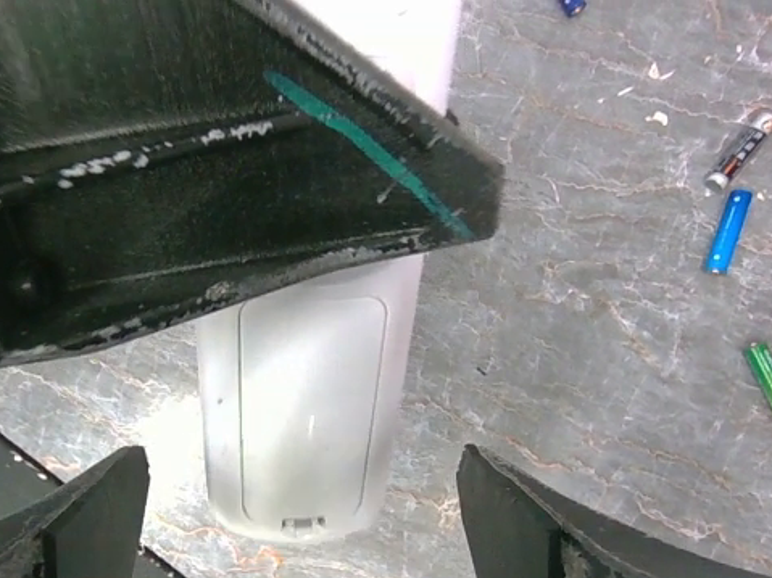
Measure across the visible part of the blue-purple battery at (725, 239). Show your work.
Physical size: about 4.2 cm
Opposite edges: (715, 272), (742, 191)
Apparent size = sqrt((742 - 715)^2 + (272 - 191)^2) = 85 px
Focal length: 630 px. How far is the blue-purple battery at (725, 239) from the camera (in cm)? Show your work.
Distance = focal length * physical size / apparent size = 630 * 4.2 / 85 = 31.1 cm
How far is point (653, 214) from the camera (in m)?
0.326
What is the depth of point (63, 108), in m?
0.083
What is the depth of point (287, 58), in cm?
8.3
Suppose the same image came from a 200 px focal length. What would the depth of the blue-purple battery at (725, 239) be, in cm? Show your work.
Distance = focal length * physical size / apparent size = 200 * 4.2 / 85 = 9.9 cm
